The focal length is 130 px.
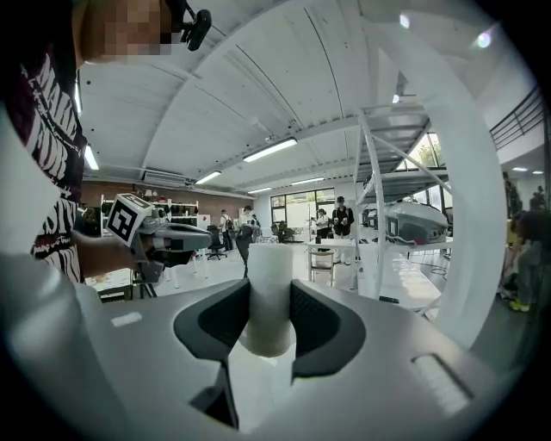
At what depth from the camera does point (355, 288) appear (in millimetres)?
1837

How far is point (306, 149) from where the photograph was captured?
298.7 centimetres

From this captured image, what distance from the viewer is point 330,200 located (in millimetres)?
4804

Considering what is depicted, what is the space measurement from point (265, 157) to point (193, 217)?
3191 mm

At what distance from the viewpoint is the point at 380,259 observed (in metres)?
0.597

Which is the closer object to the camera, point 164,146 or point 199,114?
point 199,114

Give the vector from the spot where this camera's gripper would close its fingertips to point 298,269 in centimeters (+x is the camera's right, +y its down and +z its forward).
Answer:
(59.2, 123.3, 291.0)

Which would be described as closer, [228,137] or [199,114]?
[199,114]

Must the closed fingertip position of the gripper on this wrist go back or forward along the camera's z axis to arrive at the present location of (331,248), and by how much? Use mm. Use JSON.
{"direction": "forward", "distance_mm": 1903}

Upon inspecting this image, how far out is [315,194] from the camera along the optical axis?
189.57 inches

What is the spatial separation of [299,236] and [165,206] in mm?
4800

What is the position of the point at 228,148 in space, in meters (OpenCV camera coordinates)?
(-1.066, -1.584, 2.744)

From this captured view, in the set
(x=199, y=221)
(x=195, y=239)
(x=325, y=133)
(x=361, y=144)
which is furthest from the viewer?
(x=199, y=221)

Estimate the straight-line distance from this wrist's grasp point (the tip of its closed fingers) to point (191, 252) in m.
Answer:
0.214

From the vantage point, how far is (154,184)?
347.4 cm

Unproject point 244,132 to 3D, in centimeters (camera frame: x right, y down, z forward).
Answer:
(-58.2, -162.3, 221.9)

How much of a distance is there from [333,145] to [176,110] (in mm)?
3198

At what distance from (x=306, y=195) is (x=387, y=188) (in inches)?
156.46

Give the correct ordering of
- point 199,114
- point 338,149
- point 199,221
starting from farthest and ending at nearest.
point 199,221 > point 338,149 > point 199,114

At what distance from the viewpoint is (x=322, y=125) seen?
200.6 centimetres

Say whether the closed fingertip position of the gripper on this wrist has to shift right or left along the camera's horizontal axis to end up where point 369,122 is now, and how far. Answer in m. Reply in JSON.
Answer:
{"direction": "right", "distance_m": 0.684}

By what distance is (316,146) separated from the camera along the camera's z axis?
2.863 metres

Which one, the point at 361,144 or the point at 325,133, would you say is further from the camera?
the point at 325,133

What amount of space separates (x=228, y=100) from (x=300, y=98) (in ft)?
3.317

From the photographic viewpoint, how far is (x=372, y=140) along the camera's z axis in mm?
597

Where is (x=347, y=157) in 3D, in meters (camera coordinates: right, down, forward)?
(2.141, -1.739, 3.331)

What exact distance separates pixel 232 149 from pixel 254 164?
3.155 feet
